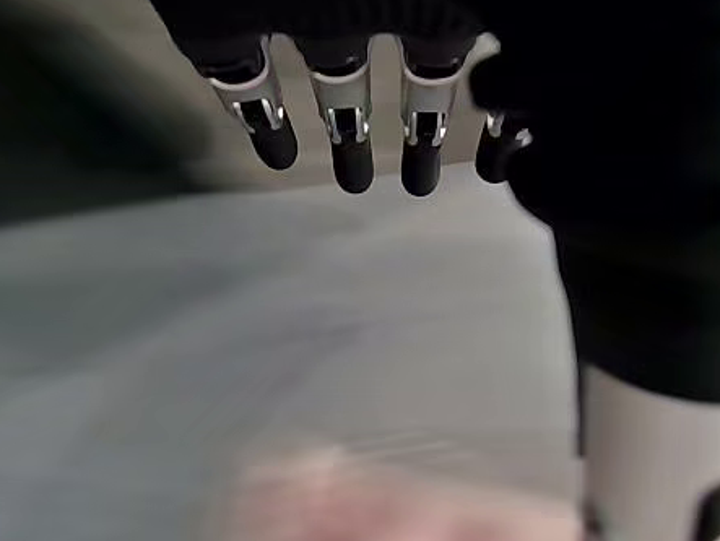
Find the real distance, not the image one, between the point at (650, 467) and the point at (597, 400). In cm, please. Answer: Roughly 1.4 centimetres.
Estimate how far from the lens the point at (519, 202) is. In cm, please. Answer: Roughly 7.1 centimetres.
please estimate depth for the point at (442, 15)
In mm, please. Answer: 69 millimetres from the camera.
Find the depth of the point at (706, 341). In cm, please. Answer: Approximately 6.1 centimetres.
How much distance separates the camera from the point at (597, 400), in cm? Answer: I'd say 8.3 centimetres.
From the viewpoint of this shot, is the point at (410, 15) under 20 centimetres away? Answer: Yes
